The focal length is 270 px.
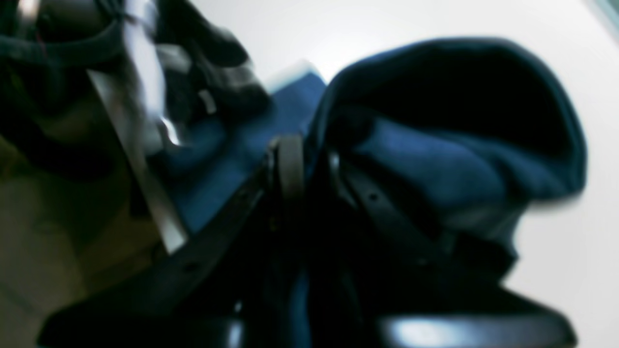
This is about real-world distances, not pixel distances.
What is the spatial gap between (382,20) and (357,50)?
0.190 ft

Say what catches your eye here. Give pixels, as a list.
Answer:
- T-shirt (435, 168)

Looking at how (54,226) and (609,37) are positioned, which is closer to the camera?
(609,37)

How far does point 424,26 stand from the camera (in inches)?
12.01

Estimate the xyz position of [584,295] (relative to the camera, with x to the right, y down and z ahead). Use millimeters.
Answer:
(233, 102, 220)

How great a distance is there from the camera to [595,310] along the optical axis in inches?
8.52

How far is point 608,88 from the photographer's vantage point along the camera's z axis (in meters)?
0.30

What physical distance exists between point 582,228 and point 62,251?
1277 millimetres

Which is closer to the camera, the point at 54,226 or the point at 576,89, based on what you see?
the point at 576,89

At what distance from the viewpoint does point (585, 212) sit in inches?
9.69

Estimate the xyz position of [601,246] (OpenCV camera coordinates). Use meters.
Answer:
(0.264, 0.066, 0.235)

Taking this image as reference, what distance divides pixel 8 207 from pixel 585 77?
1527 mm

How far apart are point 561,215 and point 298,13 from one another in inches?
12.97

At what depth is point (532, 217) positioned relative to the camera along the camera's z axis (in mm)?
240

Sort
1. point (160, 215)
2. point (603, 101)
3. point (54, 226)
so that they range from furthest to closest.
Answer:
point (54, 226) → point (603, 101) → point (160, 215)

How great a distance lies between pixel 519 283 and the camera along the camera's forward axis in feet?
0.72

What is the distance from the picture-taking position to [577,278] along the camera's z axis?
0.22 m

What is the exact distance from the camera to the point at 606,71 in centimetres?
30.7
